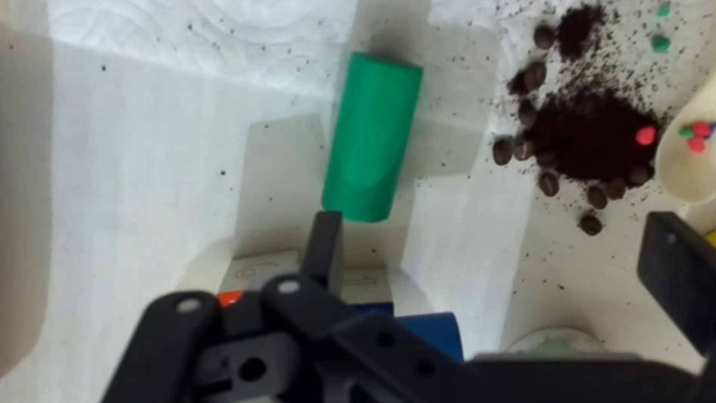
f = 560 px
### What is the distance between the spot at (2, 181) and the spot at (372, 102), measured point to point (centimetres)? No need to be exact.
15 centimeters

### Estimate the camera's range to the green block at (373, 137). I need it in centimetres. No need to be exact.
20 centimeters

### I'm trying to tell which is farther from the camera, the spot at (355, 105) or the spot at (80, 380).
The spot at (80, 380)

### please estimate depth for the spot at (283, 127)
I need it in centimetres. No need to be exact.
22 centimeters

